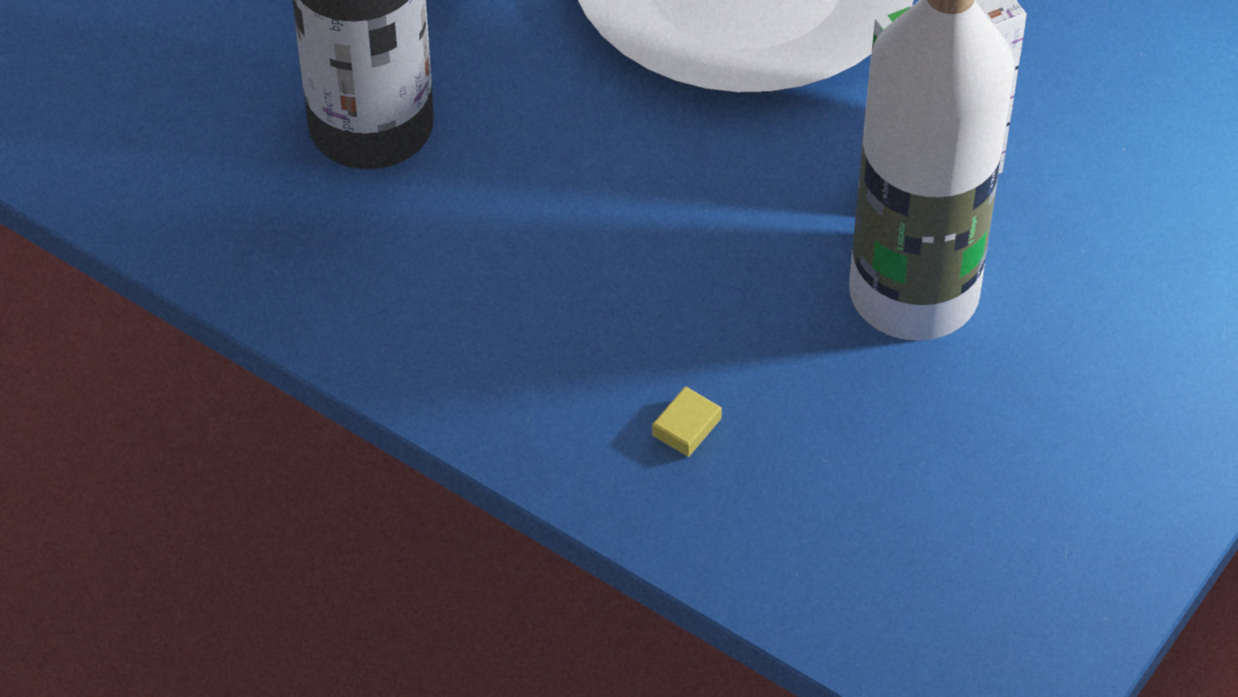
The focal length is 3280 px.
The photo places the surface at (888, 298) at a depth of 2.2 meters.
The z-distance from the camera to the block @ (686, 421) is 2.1 meters.
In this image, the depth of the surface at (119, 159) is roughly 2.3 meters.
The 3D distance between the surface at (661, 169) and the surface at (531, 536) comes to 0.3 meters.
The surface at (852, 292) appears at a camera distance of 2.2 meters.
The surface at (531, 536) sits 2.1 meters from the camera.
